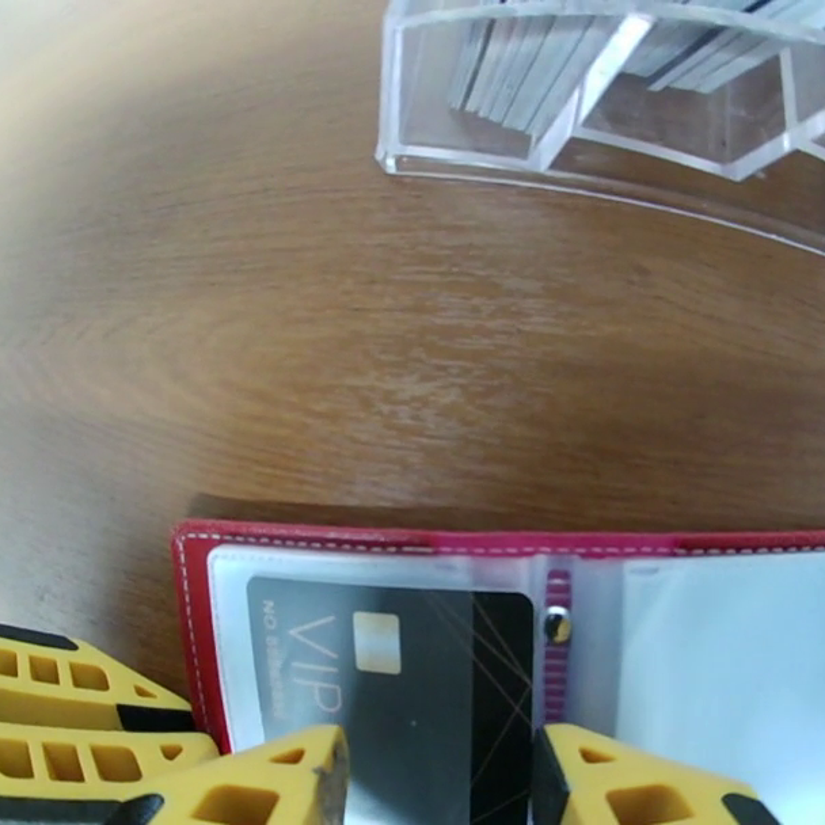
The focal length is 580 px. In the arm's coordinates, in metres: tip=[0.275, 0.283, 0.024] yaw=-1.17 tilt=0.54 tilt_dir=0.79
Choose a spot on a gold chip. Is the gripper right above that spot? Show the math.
Gold chip: at (376, 639)
Where the gripper would land: (477, 723)
Offset right in the picture: about -0.019 m
Offset up in the picture: about 0.014 m
Picture right, in the arm's axes = (cos(yaw), sin(yaw)) = (cos(-1.17), sin(-1.17)) = (0.390, -0.921)
Picture up, in the arm's axes = (-sin(yaw), cos(yaw)) = (0.921, 0.390)
Move = offset right * picture right + offset up * picture up = -0.019 * (0.390, -0.921) + 0.014 * (0.921, 0.390) = (0.005, 0.023) m
Target = tip + move = (0.275, 0.283) + (0.005, 0.023) = (0.280, 0.306) m
Distance to move = sqrt(0.005^2 + 0.023^2) = 0.024 m
Lined up (within 0.02 m)? 0.024 >= 0.02, so no
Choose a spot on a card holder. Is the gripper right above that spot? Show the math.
Card holder: at (192, 611)
Where the gripper would land: (477, 723)
Offset right in the picture: about -0.064 m
Offset up in the picture: about 0.014 m
Picture right, in the arm's axes = (cos(yaw), sin(yaw)) = (cos(-1.17), sin(-1.17)) = (0.390, -0.921)
Picture up, in the arm's axes = (-sin(yaw), cos(yaw)) = (0.921, 0.390)
Move = offset right * picture right + offset up * picture up = -0.064 * (0.390, -0.921) + 0.014 * (0.921, 0.390) = (-0.012, 0.064) m
Target = tip + move = (0.275, 0.283) + (-0.012, 0.064) = (0.263, 0.347) m
Distance to move = sqrt((-0.012)^2 + 0.064^2) = 0.065 m
Lined up (within 0.02 m)? 0.065 >= 0.02, so no
